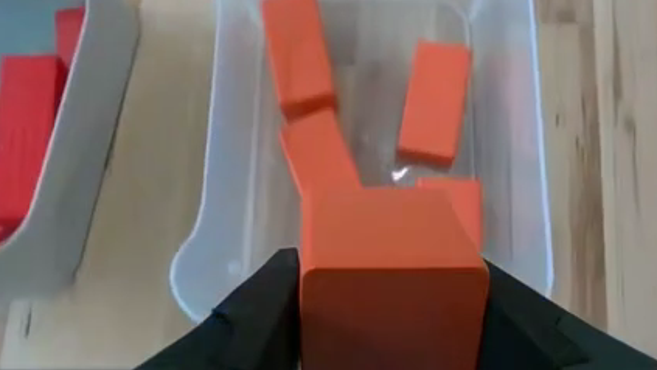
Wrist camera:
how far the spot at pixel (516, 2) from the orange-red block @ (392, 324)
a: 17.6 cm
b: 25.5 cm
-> b
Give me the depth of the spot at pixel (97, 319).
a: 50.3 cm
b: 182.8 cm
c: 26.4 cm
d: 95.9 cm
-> c
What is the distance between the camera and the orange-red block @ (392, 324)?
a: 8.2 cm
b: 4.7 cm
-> a
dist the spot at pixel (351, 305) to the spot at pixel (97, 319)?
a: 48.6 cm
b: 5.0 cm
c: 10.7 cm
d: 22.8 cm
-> d
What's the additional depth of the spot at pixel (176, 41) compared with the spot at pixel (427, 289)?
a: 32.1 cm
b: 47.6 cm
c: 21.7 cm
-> c
